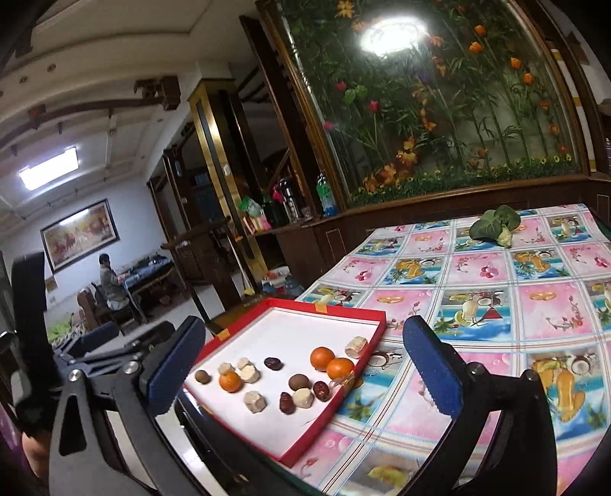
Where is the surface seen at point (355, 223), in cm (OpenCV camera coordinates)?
(36.6, -20.1, 161.3)

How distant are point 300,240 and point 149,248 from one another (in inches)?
164.85

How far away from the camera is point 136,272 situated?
3088 mm

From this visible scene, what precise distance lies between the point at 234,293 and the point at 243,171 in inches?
56.73

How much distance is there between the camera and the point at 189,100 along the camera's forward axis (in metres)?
2.095

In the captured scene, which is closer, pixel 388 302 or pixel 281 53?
pixel 388 302

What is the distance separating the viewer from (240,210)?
226.2 centimetres

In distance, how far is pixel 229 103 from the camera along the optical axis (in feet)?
6.885

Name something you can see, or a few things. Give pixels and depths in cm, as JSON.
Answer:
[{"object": "flowery tablecloth", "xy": [497, 305], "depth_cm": 25.8}, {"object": "red tray", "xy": [336, 397], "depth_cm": 21.6}]

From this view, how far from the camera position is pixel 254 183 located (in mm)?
2334

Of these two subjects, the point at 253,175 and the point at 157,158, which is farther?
the point at 157,158

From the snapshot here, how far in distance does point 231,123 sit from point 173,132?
1.406 meters

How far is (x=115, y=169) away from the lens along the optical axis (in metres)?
3.420

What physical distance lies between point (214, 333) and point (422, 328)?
45.62 inches

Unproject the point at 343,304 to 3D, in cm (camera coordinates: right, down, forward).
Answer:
(8.0, 10.4, 45.1)

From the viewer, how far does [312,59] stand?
4.272ft

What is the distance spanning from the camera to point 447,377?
6.6 centimetres

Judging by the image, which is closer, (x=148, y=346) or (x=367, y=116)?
(x=148, y=346)
